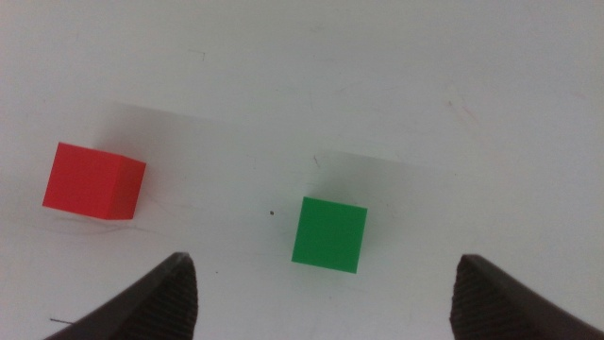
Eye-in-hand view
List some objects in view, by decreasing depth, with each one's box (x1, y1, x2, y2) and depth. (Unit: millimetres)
green cube: [292, 197, 367, 273], 321 mm
red cube: [42, 143, 145, 219], 306 mm

